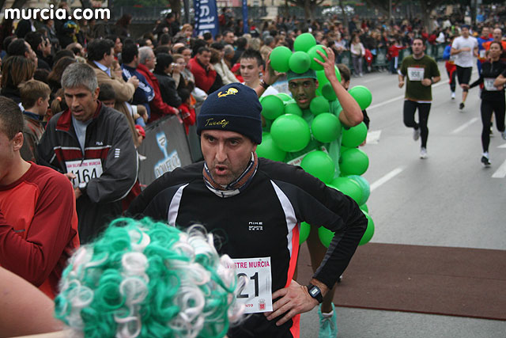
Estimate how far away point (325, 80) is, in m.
5.125
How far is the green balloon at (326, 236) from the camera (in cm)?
456.6
